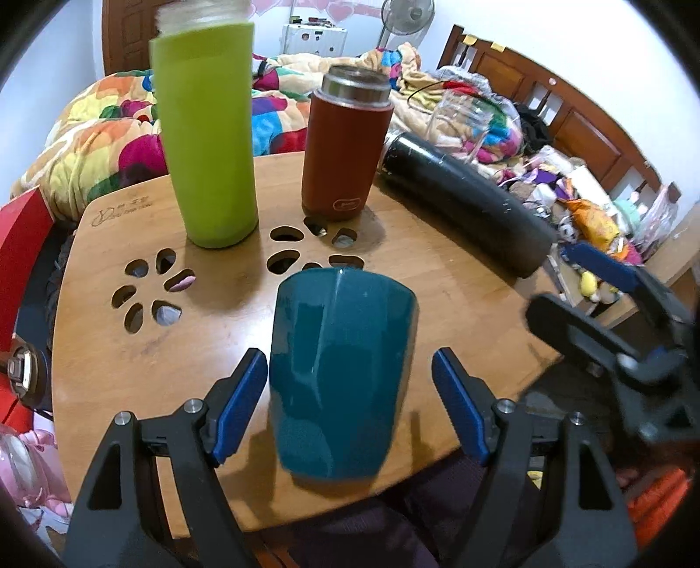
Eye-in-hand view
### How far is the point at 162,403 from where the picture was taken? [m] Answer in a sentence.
The camera sees the point at 162,403 at a depth of 0.126 m.

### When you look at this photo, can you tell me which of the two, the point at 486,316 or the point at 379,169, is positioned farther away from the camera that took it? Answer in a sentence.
Of the pair the point at 486,316 and the point at 379,169, the one farther out is the point at 379,169.

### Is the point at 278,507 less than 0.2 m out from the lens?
yes

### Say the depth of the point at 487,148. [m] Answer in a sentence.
The point at 487,148 lies at roughly 0.675 m from the camera.

